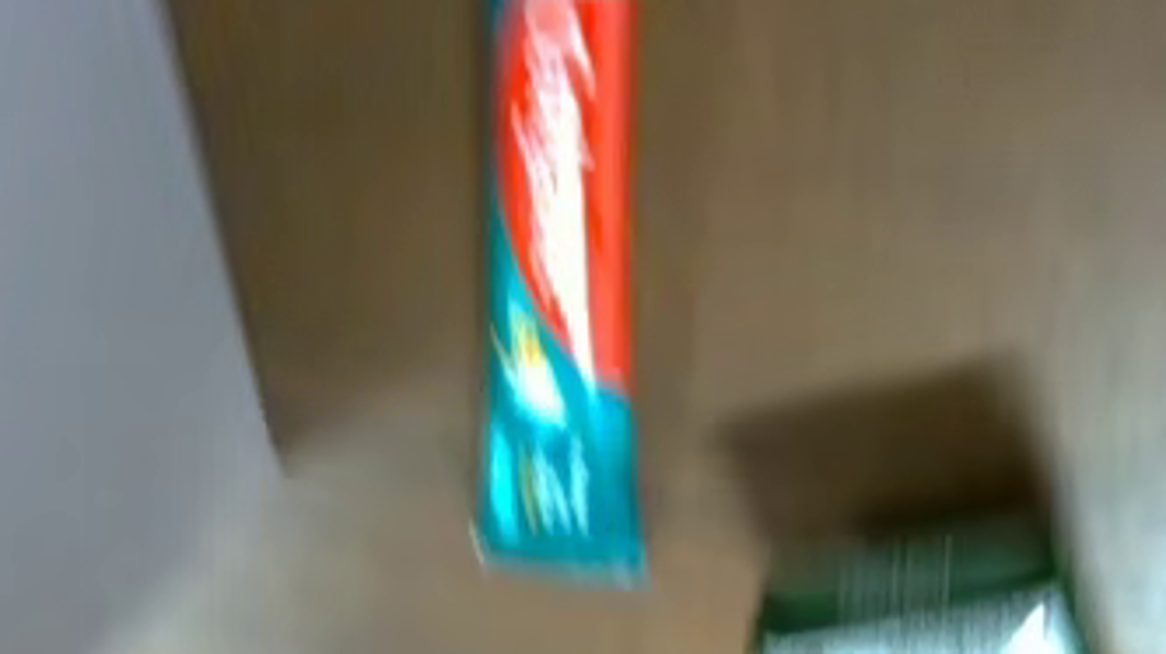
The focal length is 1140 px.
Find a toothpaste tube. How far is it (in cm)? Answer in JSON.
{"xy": [554, 522], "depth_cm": 22.2}
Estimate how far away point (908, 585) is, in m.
0.20
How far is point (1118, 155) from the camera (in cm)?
17.5
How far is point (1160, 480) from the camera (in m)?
0.20
